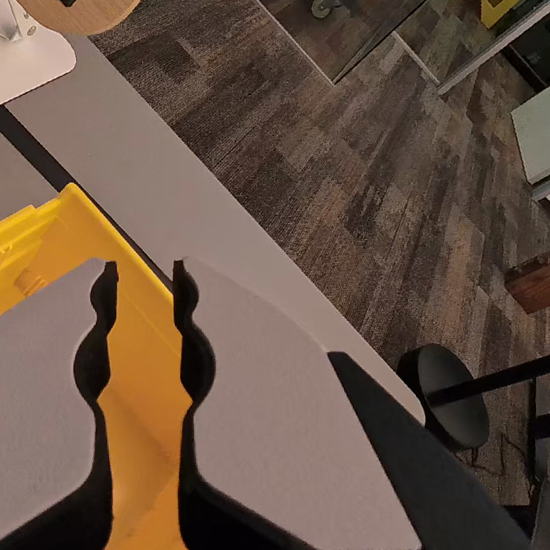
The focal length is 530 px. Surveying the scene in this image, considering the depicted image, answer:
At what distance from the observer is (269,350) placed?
0.10 m

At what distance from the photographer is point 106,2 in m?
0.31

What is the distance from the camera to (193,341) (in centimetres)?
9.8

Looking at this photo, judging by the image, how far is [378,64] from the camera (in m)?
3.33

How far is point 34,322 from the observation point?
0.10m

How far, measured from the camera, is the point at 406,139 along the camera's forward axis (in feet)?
10.08
